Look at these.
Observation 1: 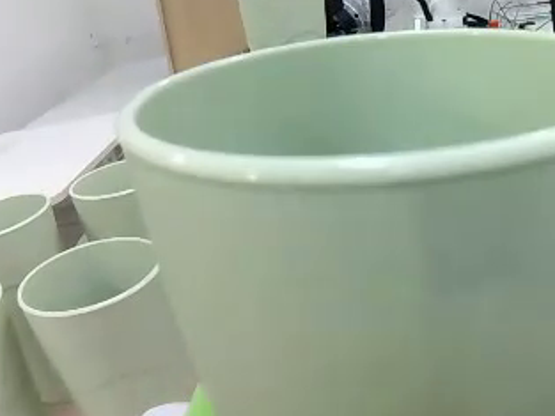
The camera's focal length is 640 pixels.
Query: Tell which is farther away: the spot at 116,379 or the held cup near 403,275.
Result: spot at 116,379
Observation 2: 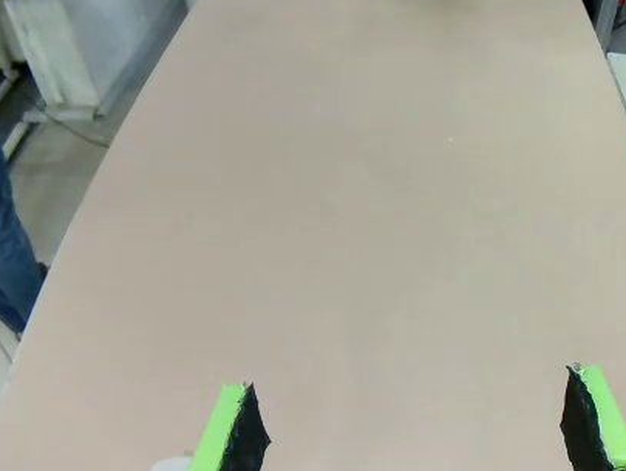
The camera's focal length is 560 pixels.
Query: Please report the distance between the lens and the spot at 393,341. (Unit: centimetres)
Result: 44.4
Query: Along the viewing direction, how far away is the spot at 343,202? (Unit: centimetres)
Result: 54.3
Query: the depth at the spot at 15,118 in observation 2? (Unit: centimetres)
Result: 219.5
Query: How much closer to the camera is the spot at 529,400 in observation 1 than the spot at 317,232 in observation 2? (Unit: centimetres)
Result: 44.9
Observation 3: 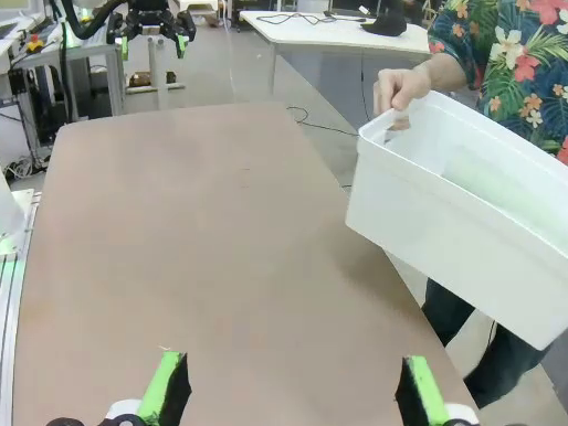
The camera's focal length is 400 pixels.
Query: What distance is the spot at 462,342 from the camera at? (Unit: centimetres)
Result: 141.4
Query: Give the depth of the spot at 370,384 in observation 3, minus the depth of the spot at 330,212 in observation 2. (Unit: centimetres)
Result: -9.5
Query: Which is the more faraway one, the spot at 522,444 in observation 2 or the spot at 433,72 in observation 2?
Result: spot at 433,72 in observation 2
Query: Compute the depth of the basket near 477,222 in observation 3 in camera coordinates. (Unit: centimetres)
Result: 38.7
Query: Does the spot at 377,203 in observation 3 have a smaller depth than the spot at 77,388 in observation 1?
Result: No
